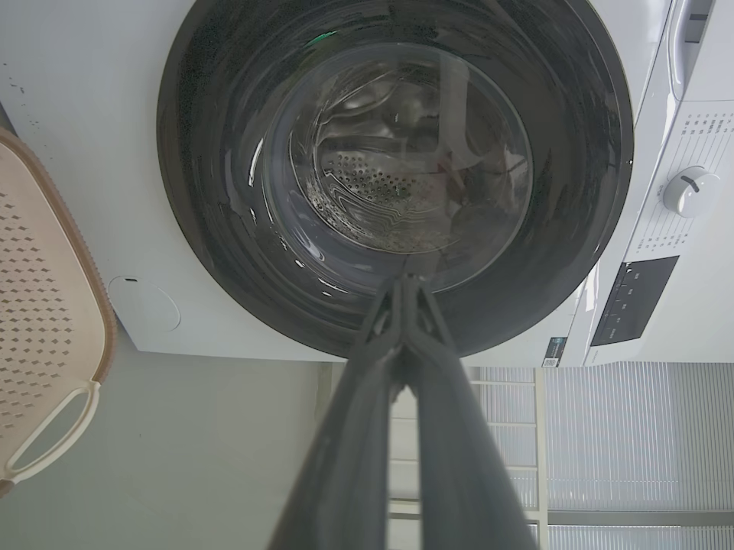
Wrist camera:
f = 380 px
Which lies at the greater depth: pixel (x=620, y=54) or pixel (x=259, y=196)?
Pixel (x=259, y=196)
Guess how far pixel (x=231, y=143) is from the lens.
41.4cm
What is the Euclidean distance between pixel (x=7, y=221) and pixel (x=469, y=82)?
50.1cm
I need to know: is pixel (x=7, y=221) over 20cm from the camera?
Yes
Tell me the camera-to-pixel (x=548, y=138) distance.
35.7cm
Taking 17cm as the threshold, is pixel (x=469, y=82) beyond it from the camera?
Yes
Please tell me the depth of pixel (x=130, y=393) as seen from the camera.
71.1cm
